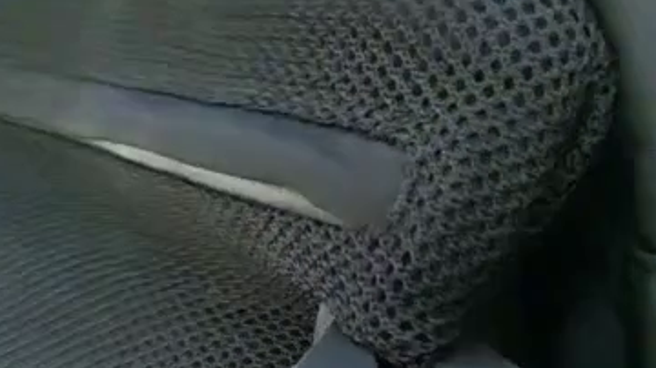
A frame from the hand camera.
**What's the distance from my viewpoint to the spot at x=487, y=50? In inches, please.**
3.5

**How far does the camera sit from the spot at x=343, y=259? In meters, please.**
0.092

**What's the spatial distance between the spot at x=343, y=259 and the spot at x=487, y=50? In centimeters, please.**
3.8

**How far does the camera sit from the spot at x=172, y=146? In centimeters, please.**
10.8

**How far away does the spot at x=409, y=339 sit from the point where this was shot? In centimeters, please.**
8.5

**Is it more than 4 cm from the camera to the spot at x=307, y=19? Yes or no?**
Yes

